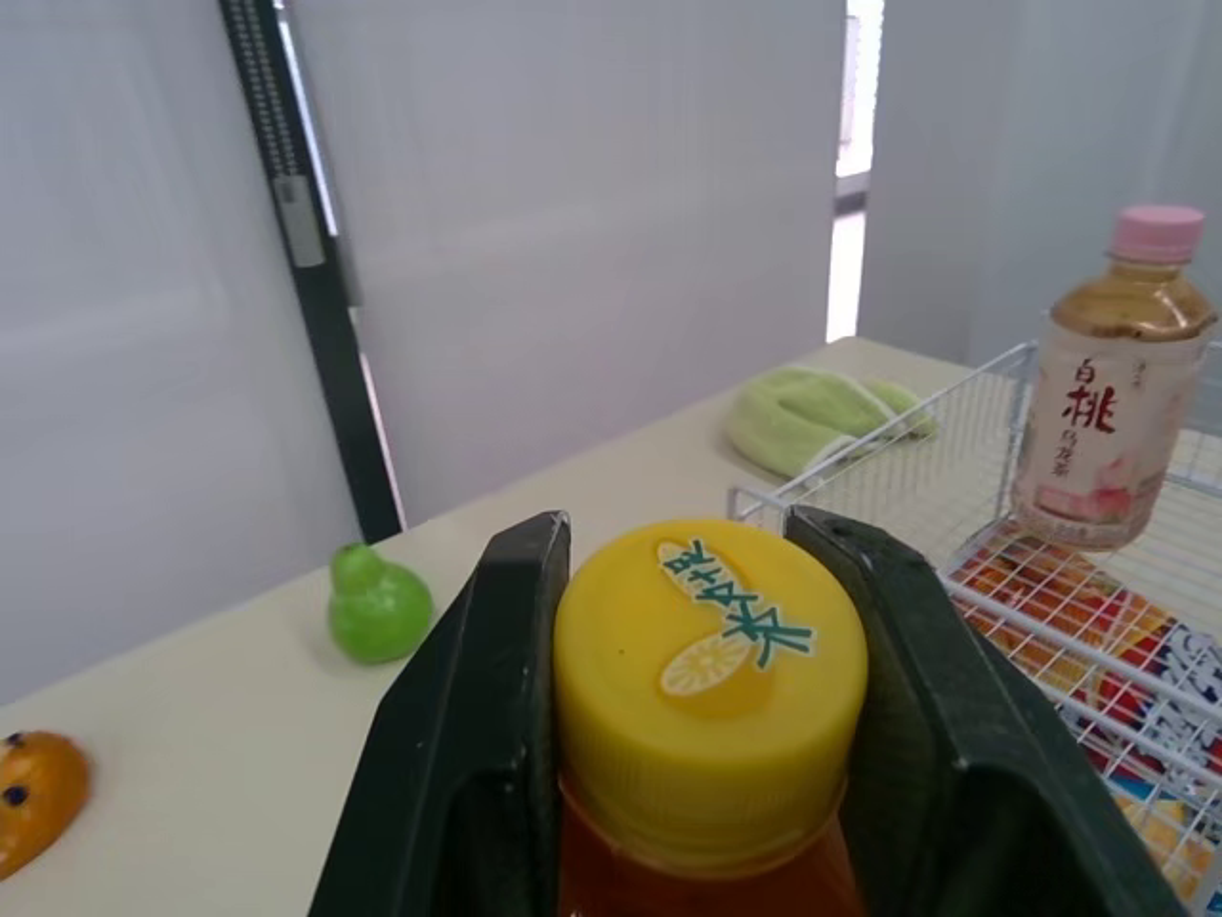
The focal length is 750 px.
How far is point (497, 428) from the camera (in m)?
0.892
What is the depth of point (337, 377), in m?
0.740
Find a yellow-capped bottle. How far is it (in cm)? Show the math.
Location: (711, 660)
Edge pixels: (558, 718), (856, 718)
Span in the image = 856 - 558 = 298 px
Real span: about 2.7 cm
Distance from the camera = focal length * real span / span in the image = 750 * 2.7 / 298 = 6.8 cm
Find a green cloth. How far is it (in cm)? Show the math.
Location: (795, 415)
Edge pixels: (731, 441), (896, 385)
Span in the image = sqrt((896 - 731)^2 + (441 - 385)^2) = 174 px
Real span: about 17.0 cm
Distance from the camera = focal length * real span / span in the image = 750 * 17.0 / 174 = 73.3 cm
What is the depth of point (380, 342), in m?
0.771
